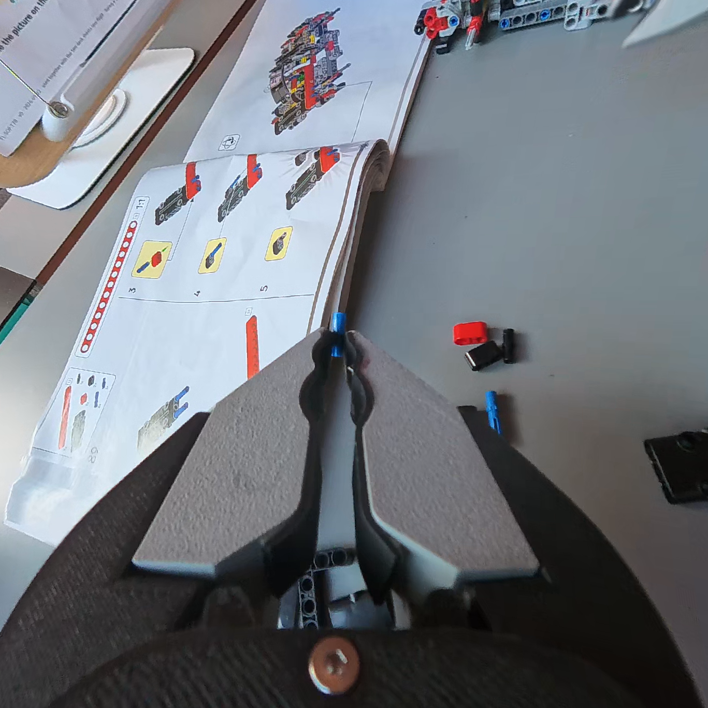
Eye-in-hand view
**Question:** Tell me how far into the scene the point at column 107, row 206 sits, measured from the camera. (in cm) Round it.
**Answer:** 38

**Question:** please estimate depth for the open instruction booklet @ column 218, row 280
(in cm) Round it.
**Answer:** 26

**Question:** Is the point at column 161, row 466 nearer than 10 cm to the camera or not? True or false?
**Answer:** true

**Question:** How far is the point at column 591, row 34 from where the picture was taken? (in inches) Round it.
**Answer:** 11

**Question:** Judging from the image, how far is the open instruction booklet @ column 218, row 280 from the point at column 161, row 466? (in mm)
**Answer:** 198

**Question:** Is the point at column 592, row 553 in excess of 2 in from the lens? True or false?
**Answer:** true

